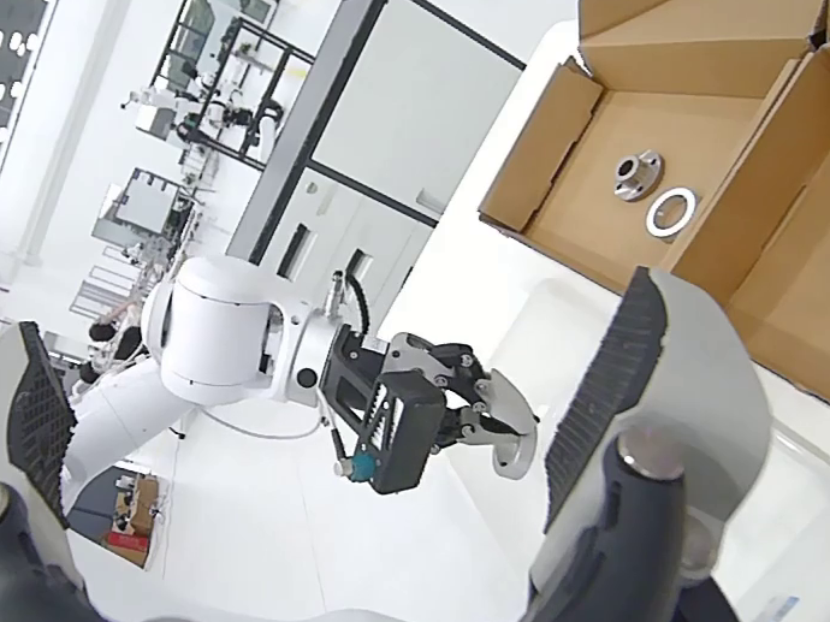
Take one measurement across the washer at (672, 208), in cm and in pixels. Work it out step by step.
Physical size ≈ 5.3 cm
Edges: (649, 233), (691, 190)
Apparent size = √((691 - 649)² + (233 - 190)²) = 60 px
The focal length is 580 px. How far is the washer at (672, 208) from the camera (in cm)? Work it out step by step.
Distance from the camera = focal length · physical size / apparent size = 580 · 5.3 / 60 = 51.2 cm
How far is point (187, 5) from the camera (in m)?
5.480
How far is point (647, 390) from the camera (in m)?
0.079
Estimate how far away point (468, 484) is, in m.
0.663
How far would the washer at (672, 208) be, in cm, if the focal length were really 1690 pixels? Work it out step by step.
Distance from the camera = focal length · physical size / apparent size = 1690 · 5.3 / 60 = 149.3 cm
